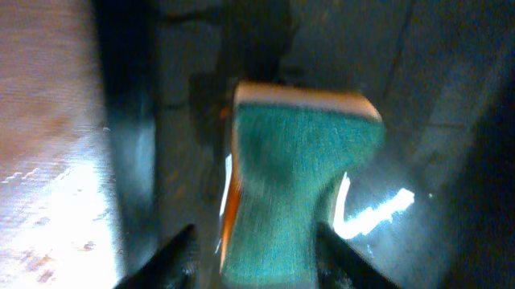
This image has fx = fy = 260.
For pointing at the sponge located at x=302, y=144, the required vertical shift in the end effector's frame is up.
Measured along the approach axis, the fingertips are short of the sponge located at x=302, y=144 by 0.4 in.
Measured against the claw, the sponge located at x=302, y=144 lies right.
